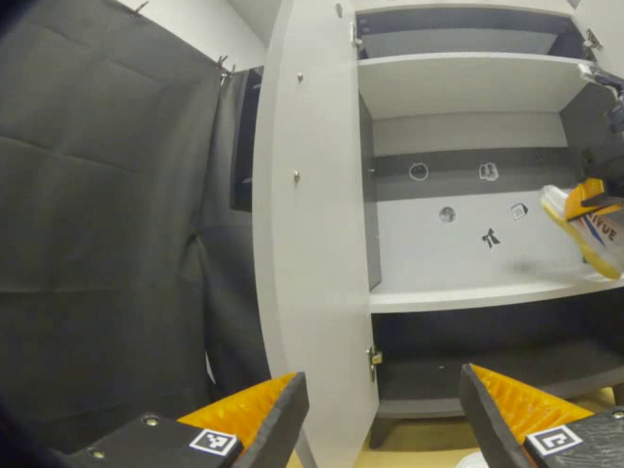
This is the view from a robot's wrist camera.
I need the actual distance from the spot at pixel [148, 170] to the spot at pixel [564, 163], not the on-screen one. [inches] 51.0 in
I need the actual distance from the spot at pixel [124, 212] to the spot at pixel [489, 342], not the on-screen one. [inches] 45.2 in
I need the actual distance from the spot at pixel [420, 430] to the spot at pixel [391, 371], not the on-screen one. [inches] 5.6 in
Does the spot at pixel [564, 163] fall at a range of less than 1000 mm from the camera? yes
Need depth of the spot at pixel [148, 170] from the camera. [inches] 38.6 in
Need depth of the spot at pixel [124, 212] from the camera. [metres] 0.902 m
